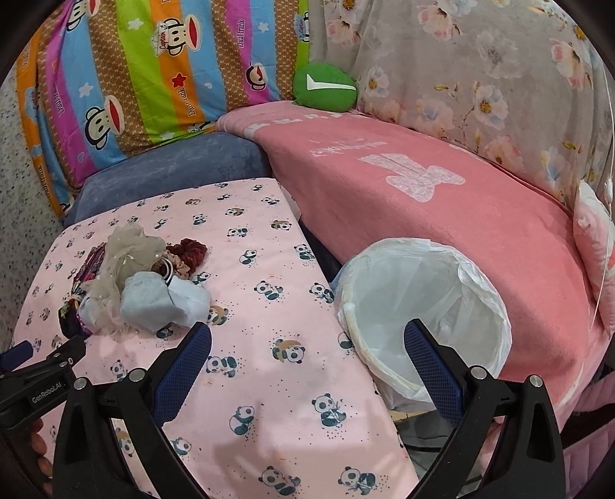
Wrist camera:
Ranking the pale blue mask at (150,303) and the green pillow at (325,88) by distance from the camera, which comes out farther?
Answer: That's the green pillow.
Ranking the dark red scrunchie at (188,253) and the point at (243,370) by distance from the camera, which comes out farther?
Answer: That's the dark red scrunchie at (188,253).
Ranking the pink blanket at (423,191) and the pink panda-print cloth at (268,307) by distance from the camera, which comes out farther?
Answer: That's the pink blanket.
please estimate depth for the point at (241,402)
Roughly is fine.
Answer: Roughly 20 cm.
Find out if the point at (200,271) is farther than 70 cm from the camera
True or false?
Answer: false
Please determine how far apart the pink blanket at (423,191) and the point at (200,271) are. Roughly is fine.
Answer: Roughly 45 cm.
